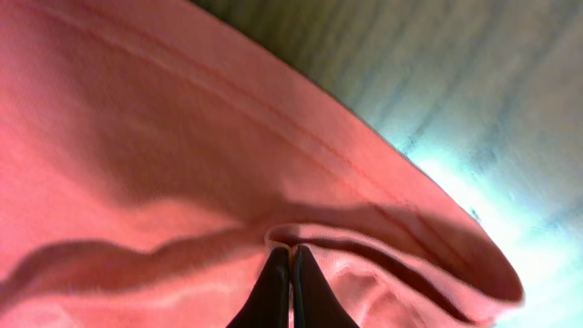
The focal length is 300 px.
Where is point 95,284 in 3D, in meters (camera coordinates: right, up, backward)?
(-0.071, -0.045, -0.108)

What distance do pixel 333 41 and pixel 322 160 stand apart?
35mm

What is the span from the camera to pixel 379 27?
0.265 ft

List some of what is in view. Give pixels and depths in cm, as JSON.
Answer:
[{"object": "cloth", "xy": [136, 156], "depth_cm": 9.4}]

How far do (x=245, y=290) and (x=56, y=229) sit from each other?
7.3 cm

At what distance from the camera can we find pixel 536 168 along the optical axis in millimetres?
96

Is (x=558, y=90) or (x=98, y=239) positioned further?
(x=98, y=239)

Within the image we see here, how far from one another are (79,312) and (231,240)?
0.069 meters

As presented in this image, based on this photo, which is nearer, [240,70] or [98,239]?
[240,70]

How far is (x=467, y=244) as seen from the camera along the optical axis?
0.103m

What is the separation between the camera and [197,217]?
4.00 inches

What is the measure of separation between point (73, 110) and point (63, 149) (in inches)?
0.56

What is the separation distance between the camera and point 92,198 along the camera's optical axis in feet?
0.327

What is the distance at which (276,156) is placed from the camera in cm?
9.3

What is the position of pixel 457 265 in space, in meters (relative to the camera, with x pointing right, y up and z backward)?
(0.060, -0.037, -0.104)

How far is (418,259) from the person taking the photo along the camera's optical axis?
0.332 ft

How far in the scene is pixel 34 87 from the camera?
3.39 inches
